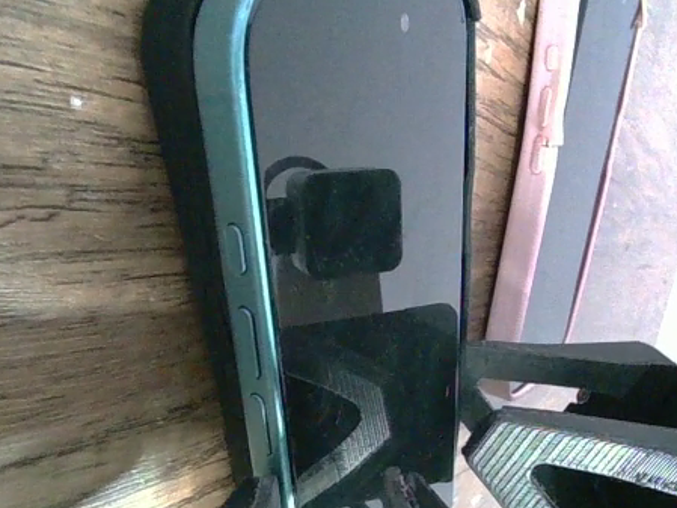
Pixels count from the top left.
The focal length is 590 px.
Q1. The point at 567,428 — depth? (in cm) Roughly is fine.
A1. 13cm, roughly.

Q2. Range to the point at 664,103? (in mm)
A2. Looks like 370mm.

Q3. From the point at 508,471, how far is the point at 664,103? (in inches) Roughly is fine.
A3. Around 13in.

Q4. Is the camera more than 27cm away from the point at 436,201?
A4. no

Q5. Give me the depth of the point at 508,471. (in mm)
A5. I'd estimate 135mm.

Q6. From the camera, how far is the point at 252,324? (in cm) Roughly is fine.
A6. That's 9cm.

